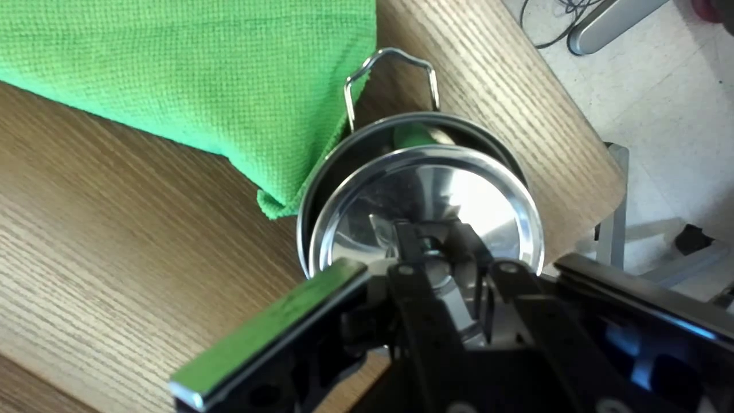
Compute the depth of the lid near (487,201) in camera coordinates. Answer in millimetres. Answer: about 168 mm
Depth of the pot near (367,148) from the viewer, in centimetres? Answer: about 16.8 cm
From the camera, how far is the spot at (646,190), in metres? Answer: about 0.976 m
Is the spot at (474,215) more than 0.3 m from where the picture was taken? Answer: no
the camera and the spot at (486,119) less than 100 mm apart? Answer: no
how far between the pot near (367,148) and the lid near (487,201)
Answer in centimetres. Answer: about 5.3 cm
